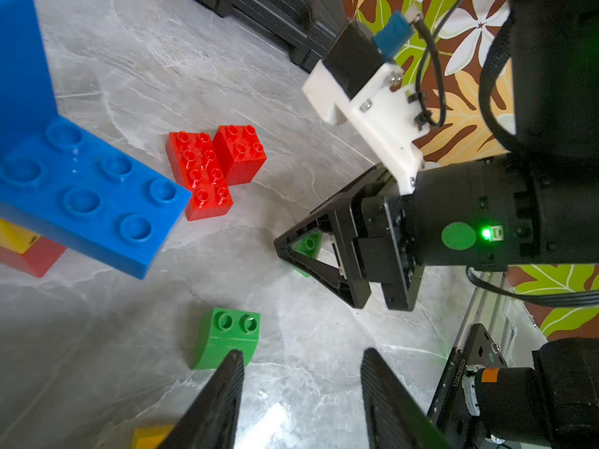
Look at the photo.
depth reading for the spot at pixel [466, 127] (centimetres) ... 47
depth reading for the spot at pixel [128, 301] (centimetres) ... 16
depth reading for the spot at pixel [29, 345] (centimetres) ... 13
